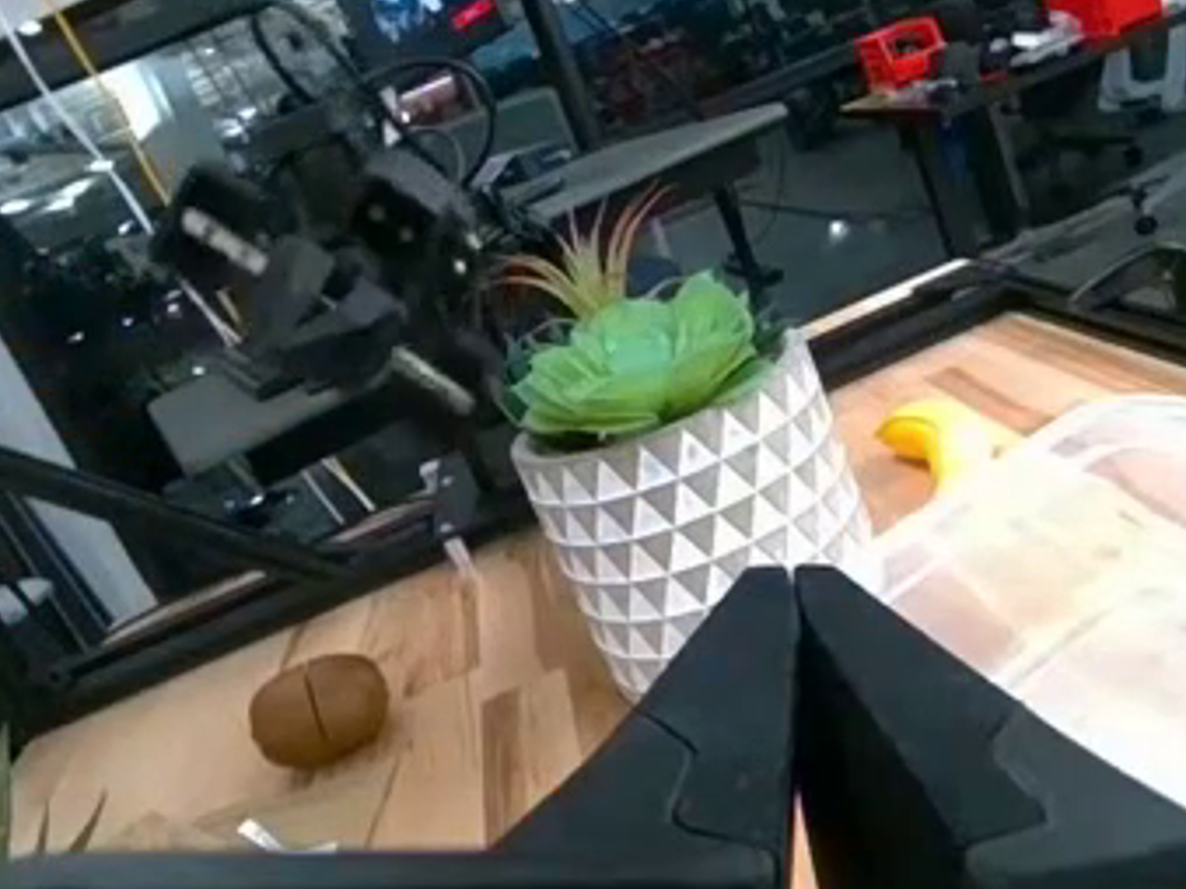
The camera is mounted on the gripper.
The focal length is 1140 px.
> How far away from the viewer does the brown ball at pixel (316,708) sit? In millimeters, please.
530 mm
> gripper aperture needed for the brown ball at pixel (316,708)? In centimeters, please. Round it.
6 cm
